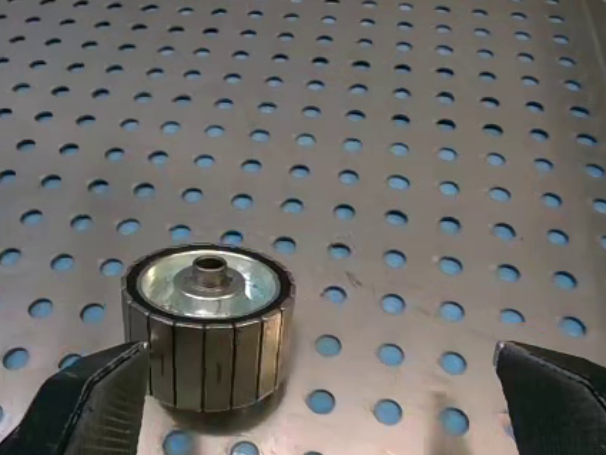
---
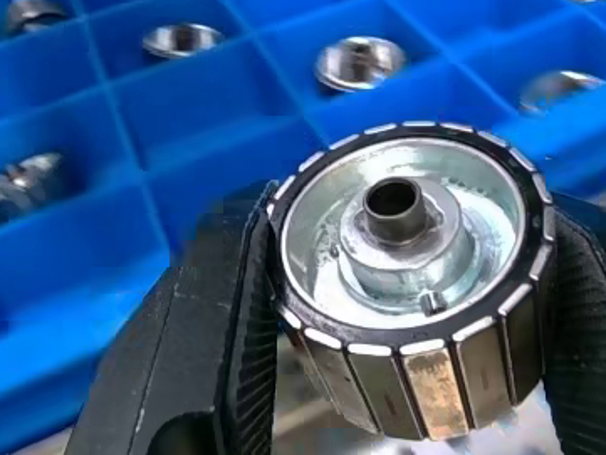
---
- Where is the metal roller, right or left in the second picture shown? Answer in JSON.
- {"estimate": "right"}
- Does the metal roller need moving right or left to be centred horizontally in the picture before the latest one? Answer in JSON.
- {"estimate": "right"}
